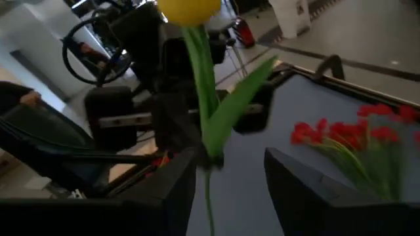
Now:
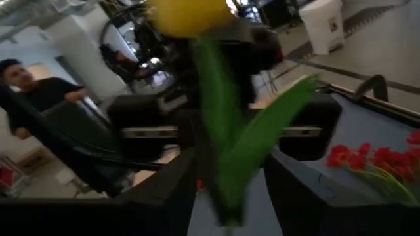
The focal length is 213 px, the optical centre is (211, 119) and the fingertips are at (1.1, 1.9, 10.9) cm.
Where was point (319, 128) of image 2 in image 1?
[261, 105]
